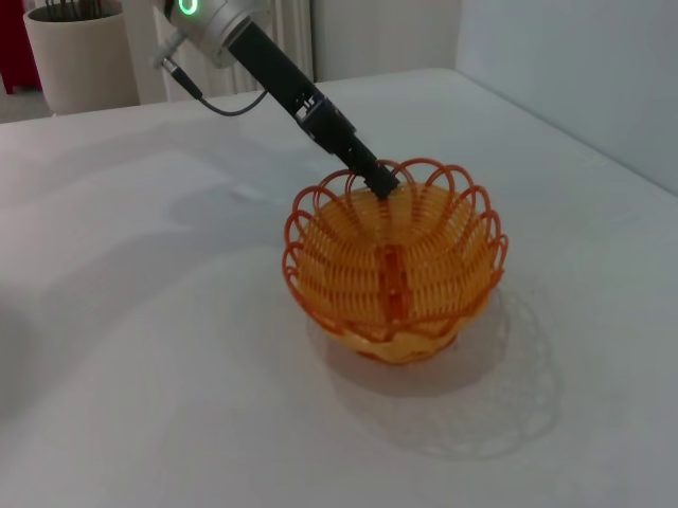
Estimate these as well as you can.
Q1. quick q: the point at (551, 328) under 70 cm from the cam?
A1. yes

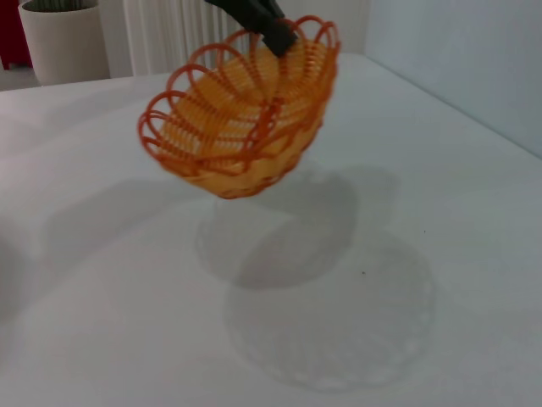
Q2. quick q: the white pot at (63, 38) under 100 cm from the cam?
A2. no

